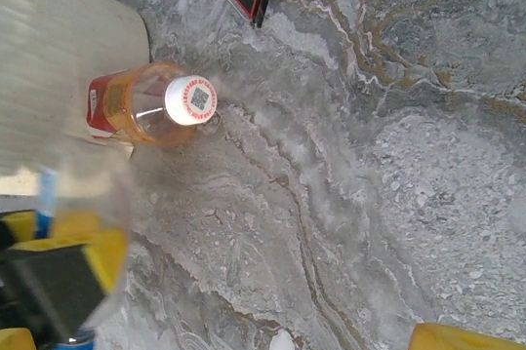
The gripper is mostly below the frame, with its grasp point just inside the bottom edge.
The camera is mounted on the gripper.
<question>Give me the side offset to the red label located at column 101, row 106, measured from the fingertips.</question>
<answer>92 mm left, roughly.</answer>
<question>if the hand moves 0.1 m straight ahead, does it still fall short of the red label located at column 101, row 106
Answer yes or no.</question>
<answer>yes</answer>
